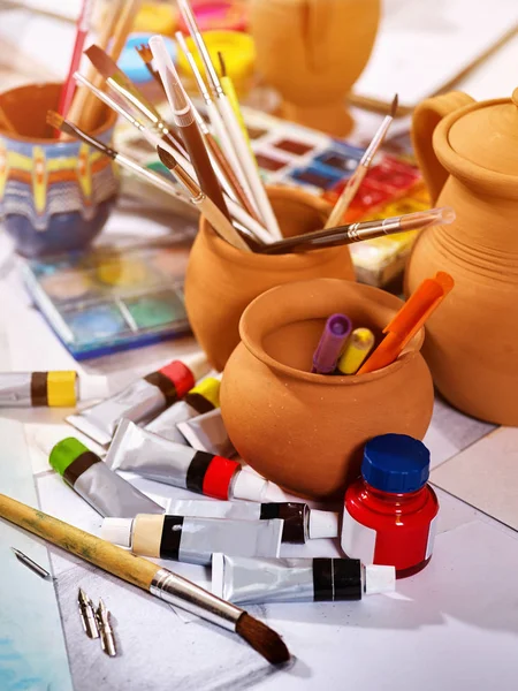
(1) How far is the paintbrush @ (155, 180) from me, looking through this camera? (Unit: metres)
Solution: around 0.695 m
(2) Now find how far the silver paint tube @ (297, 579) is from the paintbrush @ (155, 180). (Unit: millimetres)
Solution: around 215 mm
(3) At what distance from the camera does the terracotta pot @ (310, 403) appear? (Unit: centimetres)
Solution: around 62.4 cm
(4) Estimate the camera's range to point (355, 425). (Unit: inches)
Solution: around 24.7 in
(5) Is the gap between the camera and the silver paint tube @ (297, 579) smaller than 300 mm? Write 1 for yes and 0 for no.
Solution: 0
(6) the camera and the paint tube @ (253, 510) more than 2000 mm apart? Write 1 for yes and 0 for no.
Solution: 0
